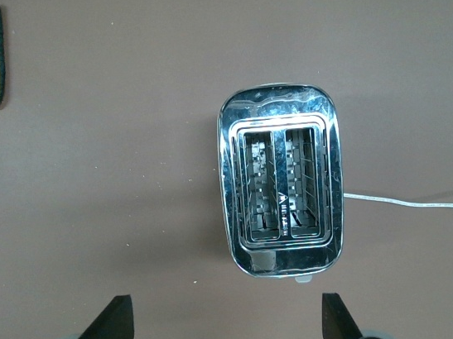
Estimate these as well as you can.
<question>Can you estimate how wide the toaster actually is?
A. 6.1 in
B. 11.8 in</question>
<answer>A. 6.1 in</answer>
<question>how long the toaster is?
A. 44.3 in
B. 9.7 in
C. 16.1 in
D. 26.7 in</question>
<answer>B. 9.7 in</answer>
<question>i need the depth for the toaster
A. 8.6 in
B. 16.3 in</question>
<answer>B. 16.3 in</answer>
